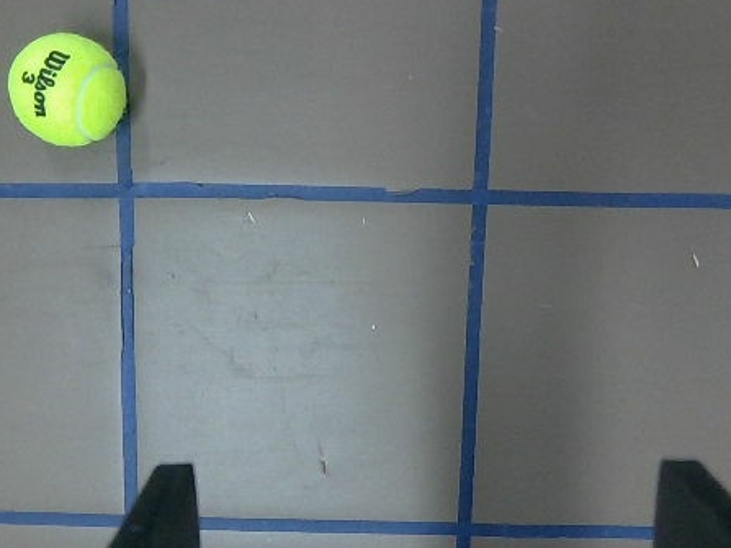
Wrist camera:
The camera sees the point at (224,223) at a depth of 52.2 cm.
In camera coordinates, the point at (362,481) has a depth of 54.3 cm.
distance from the point at (632,435) to the point at (362,481) is roughly 19.4 cm
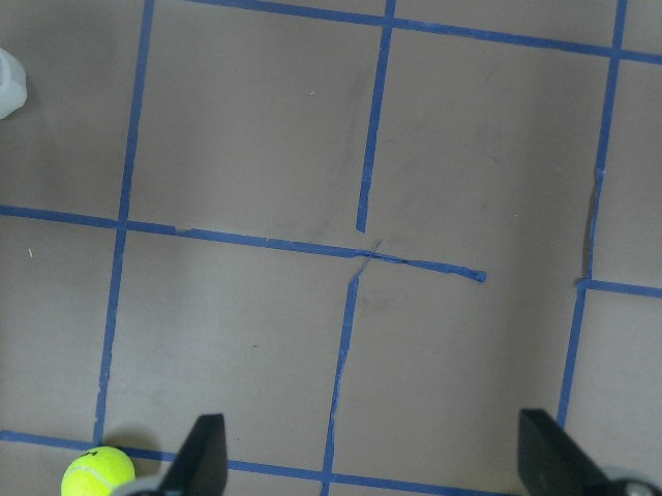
The camera sees the point at (123,138) at a depth of 48.8 cm.
In camera coordinates, the point at (596,157) has a depth of 49.4 cm.
distance from the point at (123,138) to the point at (169,248) is roughly 12.1 cm
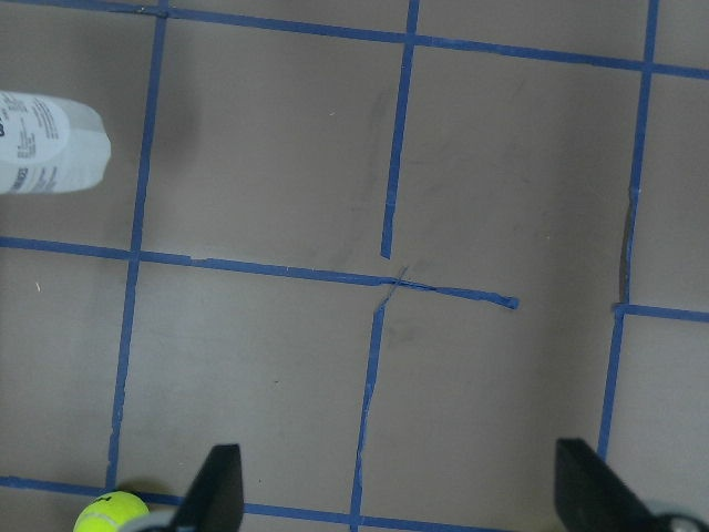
The camera sees the point at (206,258) at a depth of 50.0 cm.
In camera coordinates, the point at (326,44) has a depth of 50.0 cm.
distance from the point at (326,44) to the point at (382,132) is roughly 10.1 cm
